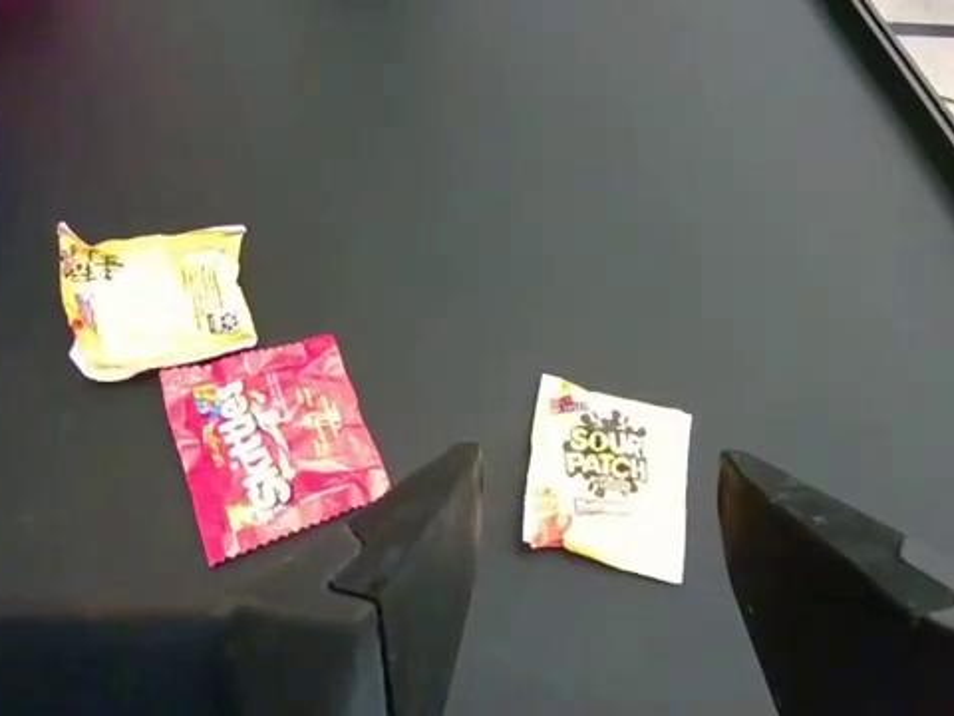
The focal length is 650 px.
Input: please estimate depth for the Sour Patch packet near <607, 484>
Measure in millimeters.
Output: 285 mm
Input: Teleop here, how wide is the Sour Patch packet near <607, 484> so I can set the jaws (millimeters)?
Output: 72 mm
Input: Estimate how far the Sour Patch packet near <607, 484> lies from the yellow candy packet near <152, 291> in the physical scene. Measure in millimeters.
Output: 215 mm
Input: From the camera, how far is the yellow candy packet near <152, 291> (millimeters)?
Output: 278 mm
